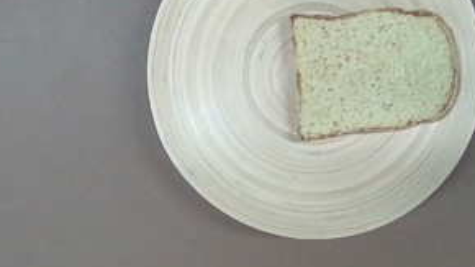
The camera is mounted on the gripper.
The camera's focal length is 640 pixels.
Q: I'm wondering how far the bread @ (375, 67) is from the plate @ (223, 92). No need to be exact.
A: 142 mm
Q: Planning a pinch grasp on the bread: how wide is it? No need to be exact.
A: 143 mm
